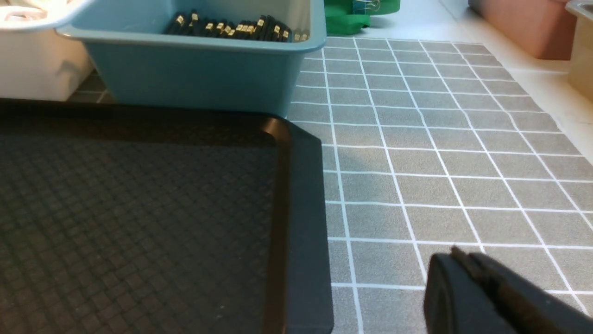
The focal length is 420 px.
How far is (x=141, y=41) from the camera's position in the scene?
1.140 feet

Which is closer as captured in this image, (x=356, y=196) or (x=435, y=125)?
(x=356, y=196)

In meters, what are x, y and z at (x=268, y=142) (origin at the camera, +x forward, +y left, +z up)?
(0.392, 0.035, 0.030)

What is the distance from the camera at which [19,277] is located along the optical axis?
0.865 feet

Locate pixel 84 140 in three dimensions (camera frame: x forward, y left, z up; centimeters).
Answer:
(37.8, 19.8, 3.0)

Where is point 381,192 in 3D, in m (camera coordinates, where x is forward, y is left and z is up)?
(0.370, -0.067, -0.015)

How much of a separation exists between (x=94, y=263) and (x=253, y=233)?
105 mm

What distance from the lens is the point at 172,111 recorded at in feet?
1.335

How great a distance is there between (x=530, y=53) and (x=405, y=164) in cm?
40.1

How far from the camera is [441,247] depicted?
32.3 cm

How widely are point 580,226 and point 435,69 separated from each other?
0.989 ft

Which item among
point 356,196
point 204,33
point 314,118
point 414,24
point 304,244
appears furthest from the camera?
point 414,24

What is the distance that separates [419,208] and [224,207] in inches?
6.40

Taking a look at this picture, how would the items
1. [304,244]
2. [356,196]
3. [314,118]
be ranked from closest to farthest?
[304,244]
[356,196]
[314,118]

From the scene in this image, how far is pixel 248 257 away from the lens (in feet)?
0.941

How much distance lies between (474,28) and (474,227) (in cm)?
49.8

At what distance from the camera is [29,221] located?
11.88 inches

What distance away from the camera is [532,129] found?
0.473 m

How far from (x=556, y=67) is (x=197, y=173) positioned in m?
0.545

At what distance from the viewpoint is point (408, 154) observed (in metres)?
0.418

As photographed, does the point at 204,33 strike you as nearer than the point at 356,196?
No

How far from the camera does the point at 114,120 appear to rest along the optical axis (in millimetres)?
401

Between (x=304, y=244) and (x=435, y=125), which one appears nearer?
(x=304, y=244)
